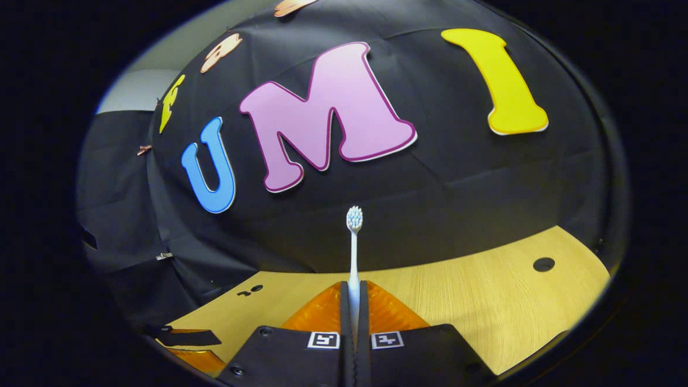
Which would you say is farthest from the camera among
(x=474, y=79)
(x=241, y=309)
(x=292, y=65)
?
(x=241, y=309)

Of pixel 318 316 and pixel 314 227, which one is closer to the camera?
pixel 318 316

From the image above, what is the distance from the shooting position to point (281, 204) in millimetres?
433

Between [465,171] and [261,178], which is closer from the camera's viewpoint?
[465,171]

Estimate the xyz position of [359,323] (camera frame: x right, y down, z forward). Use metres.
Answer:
(0.007, 0.075, 0.074)

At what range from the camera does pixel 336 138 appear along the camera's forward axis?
338 millimetres

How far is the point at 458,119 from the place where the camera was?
25.8cm

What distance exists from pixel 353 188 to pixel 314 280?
14.07 inches

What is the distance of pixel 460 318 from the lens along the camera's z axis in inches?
7.38

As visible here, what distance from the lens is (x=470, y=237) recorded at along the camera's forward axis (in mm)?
324

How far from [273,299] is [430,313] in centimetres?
43.1

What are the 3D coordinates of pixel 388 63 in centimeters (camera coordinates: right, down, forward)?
(7.9, -27.9, 26.3)

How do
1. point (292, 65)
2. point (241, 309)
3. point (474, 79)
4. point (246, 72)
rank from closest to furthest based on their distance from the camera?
point (474, 79)
point (292, 65)
point (246, 72)
point (241, 309)

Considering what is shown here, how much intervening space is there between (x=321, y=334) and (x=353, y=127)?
334mm

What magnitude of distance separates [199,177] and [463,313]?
0.795 metres

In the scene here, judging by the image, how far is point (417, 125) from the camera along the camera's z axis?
0.941 feet

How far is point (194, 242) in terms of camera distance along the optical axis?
1.918 feet

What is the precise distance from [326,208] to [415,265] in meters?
0.270

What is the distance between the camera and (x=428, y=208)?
0.330 metres

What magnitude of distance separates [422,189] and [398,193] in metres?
0.046

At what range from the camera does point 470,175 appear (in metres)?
0.282

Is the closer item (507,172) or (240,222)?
(507,172)

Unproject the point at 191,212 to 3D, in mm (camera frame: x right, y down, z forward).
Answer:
(-585, 76, 537)
